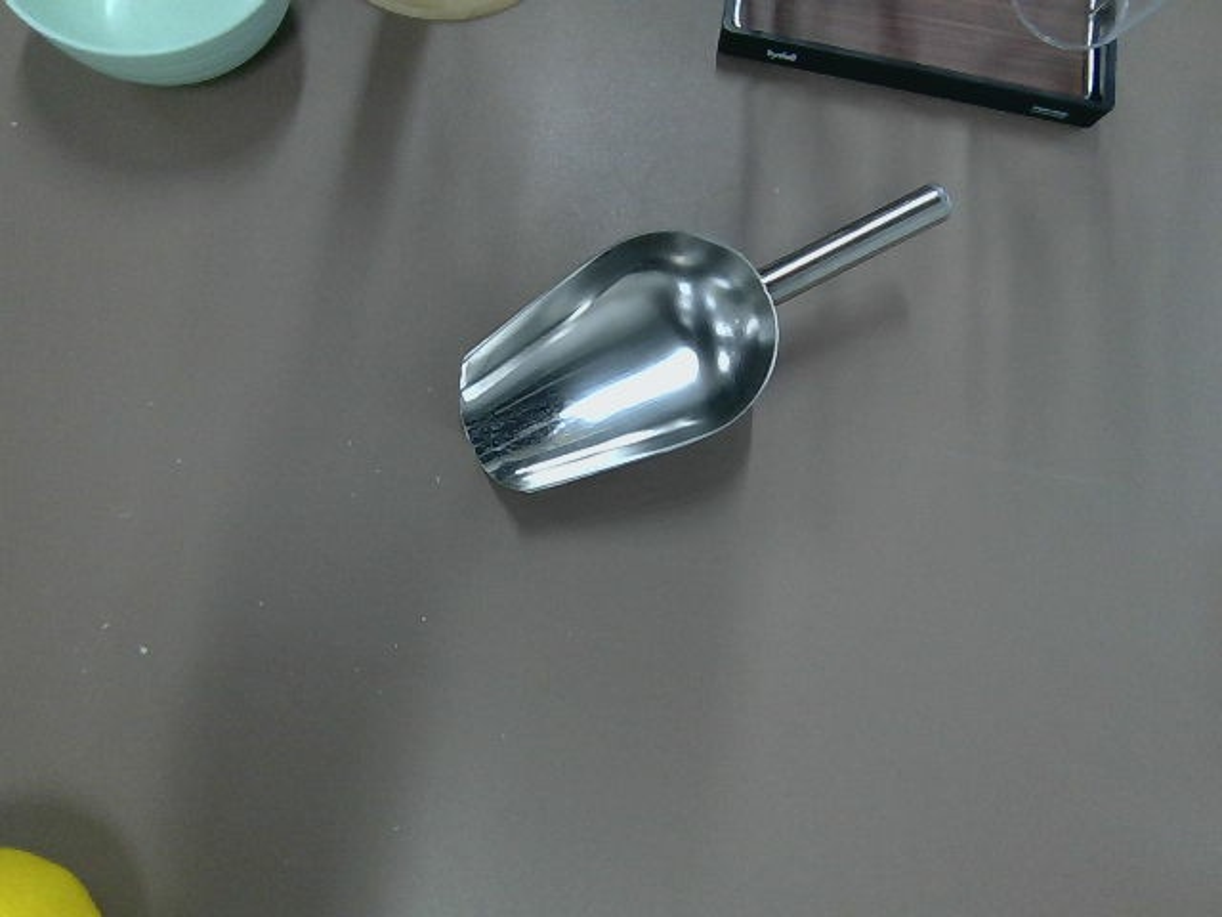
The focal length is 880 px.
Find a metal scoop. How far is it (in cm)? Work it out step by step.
Location: (634, 362)
Edge pixels: (678, 234), (742, 412)
Size in pixels = √((742 - 678)² + (412 - 234)²) = 189 px
Physical size ≈ 8.6 cm
Depth = focal length × physical size / size in pixels = 880 × 8.6 / 189 = 40.0 cm
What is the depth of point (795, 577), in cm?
40.7
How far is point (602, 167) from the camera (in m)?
0.44
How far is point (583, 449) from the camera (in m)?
0.39
